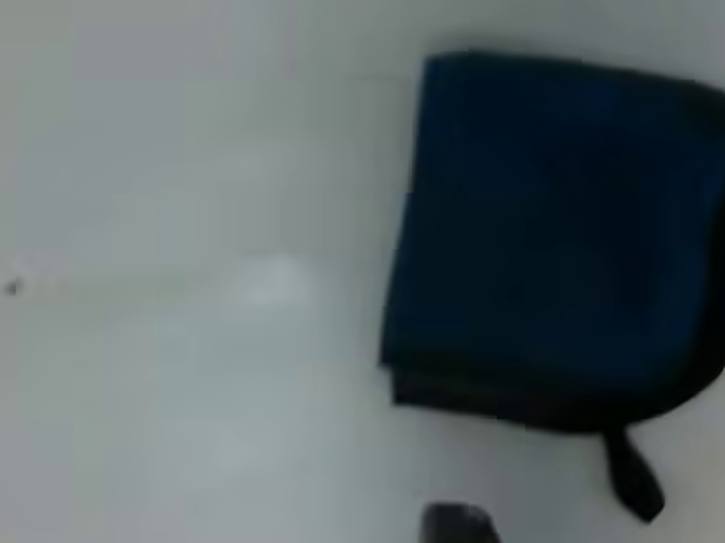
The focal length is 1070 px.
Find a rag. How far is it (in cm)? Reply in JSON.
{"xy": [564, 232], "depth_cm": 35.3}
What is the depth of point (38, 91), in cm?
34.6
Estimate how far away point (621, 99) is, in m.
0.35
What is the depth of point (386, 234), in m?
0.36
